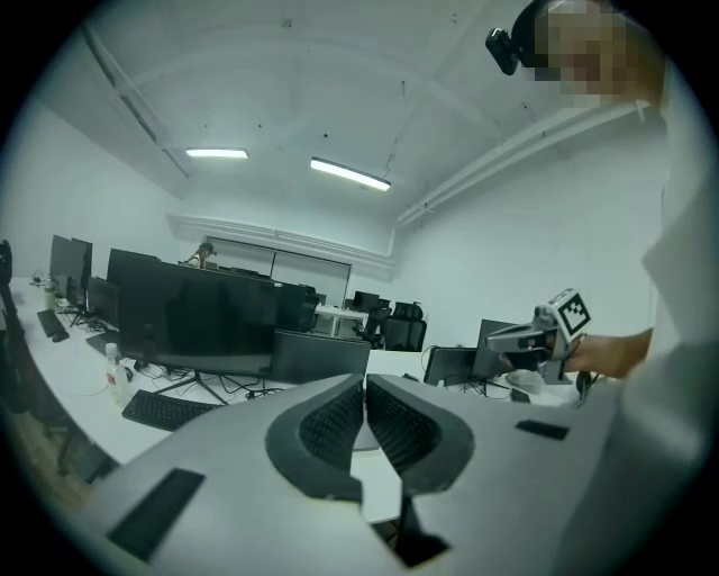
the spot at (x=435, y=379) vs the spot at (x=380, y=234) nearer camera: the spot at (x=435, y=379)
the spot at (x=392, y=203) vs the spot at (x=421, y=271) nearer camera: the spot at (x=421, y=271)
the spot at (x=288, y=341) vs the spot at (x=275, y=201) nearer camera: the spot at (x=288, y=341)
true distance the spot at (x=284, y=187) to the spot at (x=288, y=341): 3.9 meters
the spot at (x=284, y=187) observed depth: 3.3 meters
